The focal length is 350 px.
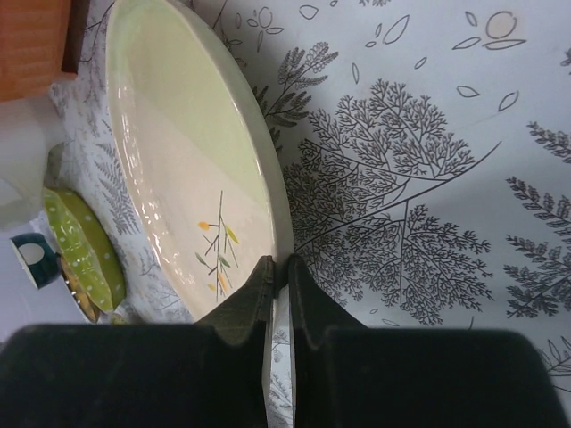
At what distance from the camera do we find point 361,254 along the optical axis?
0.168 meters

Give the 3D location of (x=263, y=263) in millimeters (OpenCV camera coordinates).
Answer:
(-8, 17, 129)

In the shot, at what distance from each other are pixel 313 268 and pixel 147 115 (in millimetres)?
144

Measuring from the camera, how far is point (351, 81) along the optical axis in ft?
0.450

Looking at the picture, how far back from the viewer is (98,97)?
299mm

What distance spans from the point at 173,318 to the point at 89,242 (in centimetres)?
13.9

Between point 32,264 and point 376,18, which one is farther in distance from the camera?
point 32,264

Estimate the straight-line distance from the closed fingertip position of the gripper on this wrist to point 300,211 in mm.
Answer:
44

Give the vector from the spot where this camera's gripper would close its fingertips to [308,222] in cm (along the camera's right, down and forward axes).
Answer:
(1.3, -1.7, 3.5)

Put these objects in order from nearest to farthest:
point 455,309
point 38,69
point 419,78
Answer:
point 419,78 → point 455,309 → point 38,69

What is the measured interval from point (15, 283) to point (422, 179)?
98.9 centimetres

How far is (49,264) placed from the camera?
671mm

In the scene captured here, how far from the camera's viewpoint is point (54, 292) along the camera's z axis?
86.0 centimetres

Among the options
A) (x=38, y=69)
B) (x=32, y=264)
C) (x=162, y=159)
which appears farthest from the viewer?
(x=32, y=264)

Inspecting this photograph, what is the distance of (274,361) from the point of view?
0.268 metres

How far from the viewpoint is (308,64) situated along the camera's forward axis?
0.147 metres

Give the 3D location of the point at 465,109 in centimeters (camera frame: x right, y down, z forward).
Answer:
(5.9, -3.6, 11.4)

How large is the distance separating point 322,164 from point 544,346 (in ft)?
0.367

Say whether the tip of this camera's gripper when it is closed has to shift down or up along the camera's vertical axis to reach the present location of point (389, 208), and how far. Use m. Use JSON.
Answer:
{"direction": "up", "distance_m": 0.023}

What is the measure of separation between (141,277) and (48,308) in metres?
0.613

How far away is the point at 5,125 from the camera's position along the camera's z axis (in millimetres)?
345

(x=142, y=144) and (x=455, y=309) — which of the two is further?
(x=142, y=144)

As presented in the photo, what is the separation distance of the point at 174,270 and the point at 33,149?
0.853 ft

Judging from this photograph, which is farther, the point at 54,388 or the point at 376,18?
the point at 376,18

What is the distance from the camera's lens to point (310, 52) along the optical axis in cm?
14.4

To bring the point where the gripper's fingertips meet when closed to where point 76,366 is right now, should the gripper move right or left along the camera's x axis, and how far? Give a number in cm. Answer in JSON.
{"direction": "left", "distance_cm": 1.8}

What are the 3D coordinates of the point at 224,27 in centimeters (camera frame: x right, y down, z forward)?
(-3.0, -9.3, 17.0)
